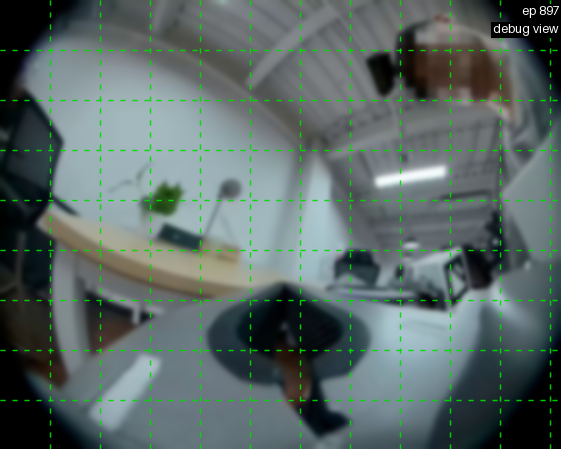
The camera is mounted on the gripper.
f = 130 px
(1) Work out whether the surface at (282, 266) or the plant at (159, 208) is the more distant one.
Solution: The surface at (282, 266).
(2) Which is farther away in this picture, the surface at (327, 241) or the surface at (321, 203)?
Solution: It's the surface at (327, 241).
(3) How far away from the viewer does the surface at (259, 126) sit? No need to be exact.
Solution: It's about 1.5 m away.
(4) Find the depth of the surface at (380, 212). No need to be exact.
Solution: 3.7 m from the camera.
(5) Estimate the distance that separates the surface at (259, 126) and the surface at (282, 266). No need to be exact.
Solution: It's about 1.7 m.
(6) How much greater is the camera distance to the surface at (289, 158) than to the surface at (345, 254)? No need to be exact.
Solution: Looks like 0.4 m.
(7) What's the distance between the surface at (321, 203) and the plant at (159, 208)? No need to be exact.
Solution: That's roughly 1.8 m.
